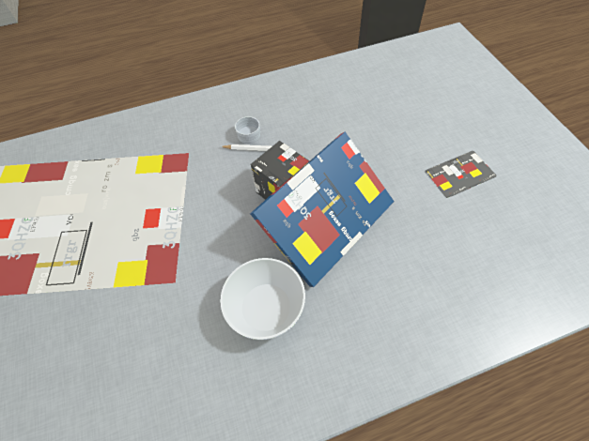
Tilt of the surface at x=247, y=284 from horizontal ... 56 degrees
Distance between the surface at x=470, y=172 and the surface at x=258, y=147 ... 30.6cm
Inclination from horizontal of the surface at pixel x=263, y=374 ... 0 degrees
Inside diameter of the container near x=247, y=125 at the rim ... 3.5cm
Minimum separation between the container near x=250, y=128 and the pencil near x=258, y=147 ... 0.6cm
